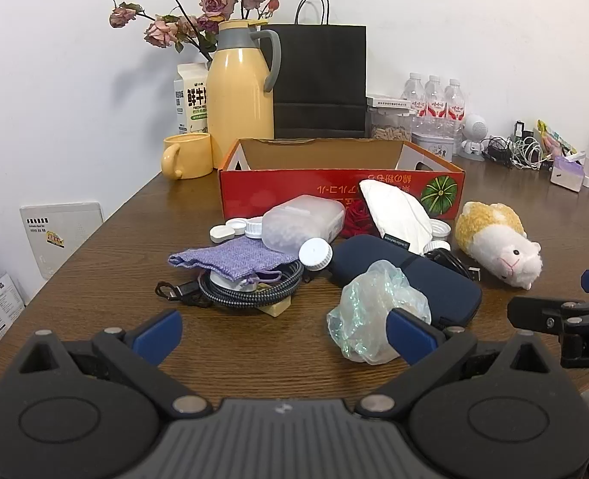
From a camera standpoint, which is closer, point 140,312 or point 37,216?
point 140,312

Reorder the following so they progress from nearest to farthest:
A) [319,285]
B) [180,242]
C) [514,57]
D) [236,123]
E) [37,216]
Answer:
[319,285], [180,242], [236,123], [514,57], [37,216]

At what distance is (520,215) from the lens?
1.492 ft

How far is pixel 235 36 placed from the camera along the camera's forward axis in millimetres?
532

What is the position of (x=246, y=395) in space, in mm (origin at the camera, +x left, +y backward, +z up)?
(30, -186, -99)

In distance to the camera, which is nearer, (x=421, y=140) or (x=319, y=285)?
(x=319, y=285)

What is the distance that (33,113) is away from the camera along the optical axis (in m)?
0.77

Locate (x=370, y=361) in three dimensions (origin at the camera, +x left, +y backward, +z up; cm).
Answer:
(-4.9, -19.0, -7.8)

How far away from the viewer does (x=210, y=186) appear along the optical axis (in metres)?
0.55

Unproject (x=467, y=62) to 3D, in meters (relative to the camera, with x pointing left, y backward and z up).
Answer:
(-0.521, -0.751, 0.522)

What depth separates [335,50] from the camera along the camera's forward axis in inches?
25.76

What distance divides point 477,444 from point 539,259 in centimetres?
30.0

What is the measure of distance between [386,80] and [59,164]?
1076mm

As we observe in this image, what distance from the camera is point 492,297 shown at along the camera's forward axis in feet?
0.87

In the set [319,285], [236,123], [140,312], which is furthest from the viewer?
[236,123]

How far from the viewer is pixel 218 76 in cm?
55.5

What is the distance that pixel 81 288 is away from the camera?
278mm

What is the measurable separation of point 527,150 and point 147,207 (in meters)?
1.02

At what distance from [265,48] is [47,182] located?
0.88 meters

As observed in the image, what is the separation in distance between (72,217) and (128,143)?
14.54 inches

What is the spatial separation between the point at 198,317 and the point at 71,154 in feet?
3.11

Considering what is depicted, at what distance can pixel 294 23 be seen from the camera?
0.70 m
